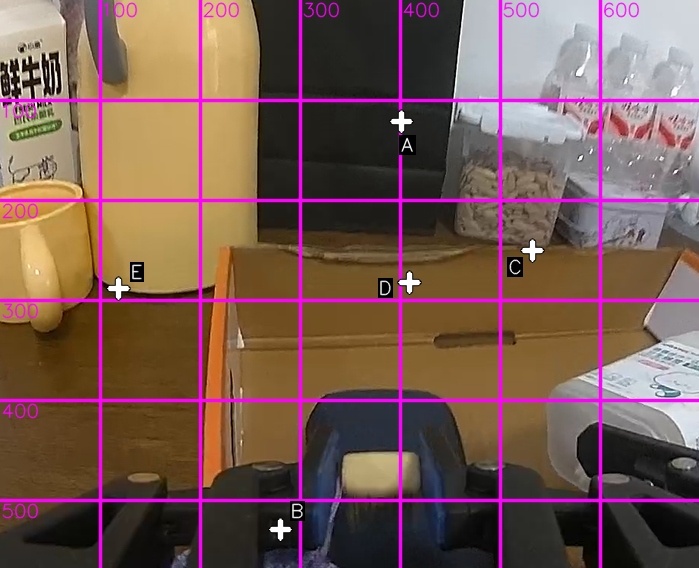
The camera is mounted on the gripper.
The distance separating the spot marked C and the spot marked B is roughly 301 mm.
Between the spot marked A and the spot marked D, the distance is 211 mm.
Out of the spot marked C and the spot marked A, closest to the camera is the spot marked C.
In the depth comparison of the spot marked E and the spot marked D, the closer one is the spot marked D.
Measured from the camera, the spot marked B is 91 mm away.
